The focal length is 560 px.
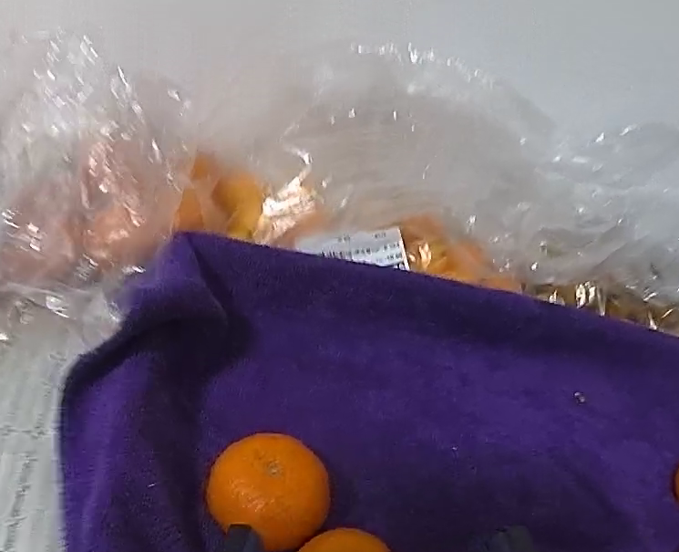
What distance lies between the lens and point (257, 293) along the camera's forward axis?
0.258 meters

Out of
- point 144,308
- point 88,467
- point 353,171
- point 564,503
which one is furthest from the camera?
point 353,171

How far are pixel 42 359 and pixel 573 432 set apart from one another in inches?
9.98

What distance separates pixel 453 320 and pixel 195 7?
9.29 inches

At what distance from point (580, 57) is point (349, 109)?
0.170 meters

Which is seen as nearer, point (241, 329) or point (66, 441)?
point (66, 441)

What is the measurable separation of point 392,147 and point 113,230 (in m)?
0.144

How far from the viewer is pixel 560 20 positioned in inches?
12.49

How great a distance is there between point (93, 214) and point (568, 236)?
0.255 meters

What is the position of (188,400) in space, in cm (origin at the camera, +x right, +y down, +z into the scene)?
(-5.8, 4.6, 20.6)

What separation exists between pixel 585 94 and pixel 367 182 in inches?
7.11

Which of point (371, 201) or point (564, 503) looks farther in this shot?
point (371, 201)

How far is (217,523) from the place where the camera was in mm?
166

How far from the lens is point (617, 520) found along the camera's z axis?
21.4cm

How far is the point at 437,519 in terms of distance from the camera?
0.641 ft

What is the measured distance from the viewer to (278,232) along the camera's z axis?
0.884 feet

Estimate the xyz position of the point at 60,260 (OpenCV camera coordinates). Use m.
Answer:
(-0.122, -0.012, 0.226)

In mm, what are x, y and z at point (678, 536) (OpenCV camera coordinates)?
(163, 117, 211)

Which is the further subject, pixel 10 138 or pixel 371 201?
pixel 371 201

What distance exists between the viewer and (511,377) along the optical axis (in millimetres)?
278

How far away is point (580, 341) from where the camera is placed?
28.9 cm

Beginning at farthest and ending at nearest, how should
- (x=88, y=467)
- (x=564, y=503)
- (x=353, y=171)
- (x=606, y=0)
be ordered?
(x=606, y=0) > (x=353, y=171) > (x=564, y=503) > (x=88, y=467)

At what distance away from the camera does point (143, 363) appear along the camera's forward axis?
184 millimetres
